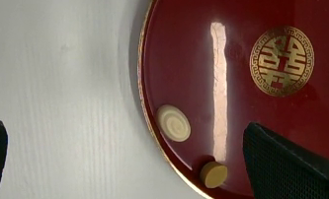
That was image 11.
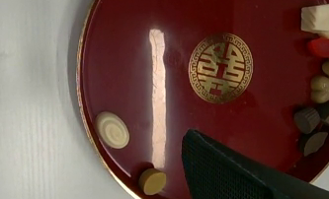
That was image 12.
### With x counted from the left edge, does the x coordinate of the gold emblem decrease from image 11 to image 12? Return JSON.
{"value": "yes"}

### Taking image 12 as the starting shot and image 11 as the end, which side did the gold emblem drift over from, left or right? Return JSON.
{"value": "left"}

